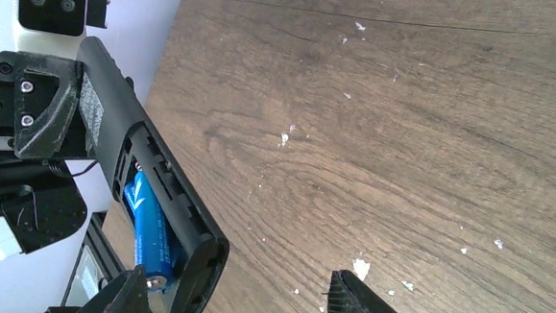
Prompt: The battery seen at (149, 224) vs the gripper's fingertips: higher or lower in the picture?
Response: The battery seen at (149, 224) is higher in the picture.

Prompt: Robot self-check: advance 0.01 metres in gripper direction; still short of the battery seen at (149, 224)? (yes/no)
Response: Yes.

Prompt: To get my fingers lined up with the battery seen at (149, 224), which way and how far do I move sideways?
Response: That's 0.032 metres to the left.

